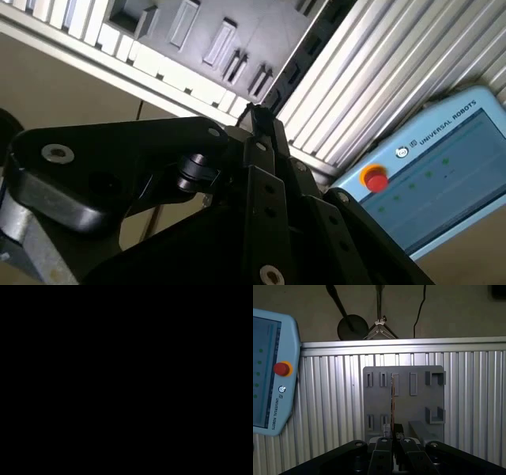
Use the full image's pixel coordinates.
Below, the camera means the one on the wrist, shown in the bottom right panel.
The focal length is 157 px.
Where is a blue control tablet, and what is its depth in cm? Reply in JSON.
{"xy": [268, 364], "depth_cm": 36.5}
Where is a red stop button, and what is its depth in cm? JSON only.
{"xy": [281, 369], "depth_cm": 34.4}
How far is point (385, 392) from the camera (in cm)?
40.2
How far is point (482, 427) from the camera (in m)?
0.417
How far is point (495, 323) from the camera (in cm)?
123.9
